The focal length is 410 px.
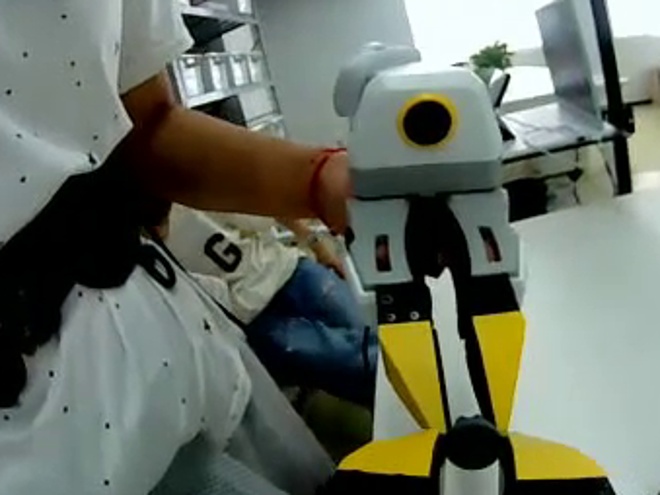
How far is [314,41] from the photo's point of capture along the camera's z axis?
13.694 feet

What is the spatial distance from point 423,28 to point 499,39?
0.82 m

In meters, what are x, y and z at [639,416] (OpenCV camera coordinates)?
(0.238, 0.145, 0.244)

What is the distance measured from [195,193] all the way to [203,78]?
2.15 m

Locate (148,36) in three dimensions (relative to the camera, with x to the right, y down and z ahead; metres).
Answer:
(-0.167, -0.169, 0.295)

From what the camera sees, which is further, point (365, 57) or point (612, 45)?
point (612, 45)

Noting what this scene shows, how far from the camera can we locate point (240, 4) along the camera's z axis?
2604 millimetres

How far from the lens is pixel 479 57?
118.64 inches

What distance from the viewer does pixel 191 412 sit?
22.9 centimetres

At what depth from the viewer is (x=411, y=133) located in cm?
18.6

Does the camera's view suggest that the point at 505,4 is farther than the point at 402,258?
Yes

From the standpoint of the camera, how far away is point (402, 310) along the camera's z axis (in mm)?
182

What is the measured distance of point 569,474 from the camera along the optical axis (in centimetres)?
6.8

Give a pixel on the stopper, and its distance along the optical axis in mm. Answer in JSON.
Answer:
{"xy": [474, 441], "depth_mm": 112}

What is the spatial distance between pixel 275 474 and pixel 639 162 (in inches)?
117.22

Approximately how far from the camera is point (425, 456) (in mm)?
87

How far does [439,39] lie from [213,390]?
441.2 cm

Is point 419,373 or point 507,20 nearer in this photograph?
point 419,373
